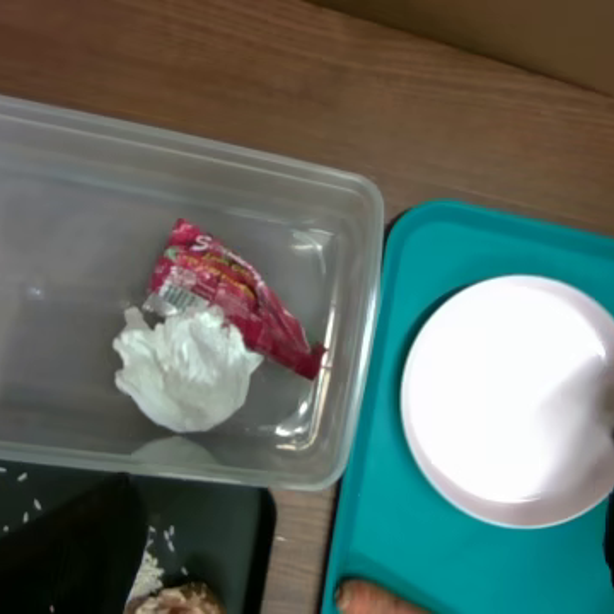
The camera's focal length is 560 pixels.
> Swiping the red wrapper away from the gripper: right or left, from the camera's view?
left
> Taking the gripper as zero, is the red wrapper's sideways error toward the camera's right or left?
left
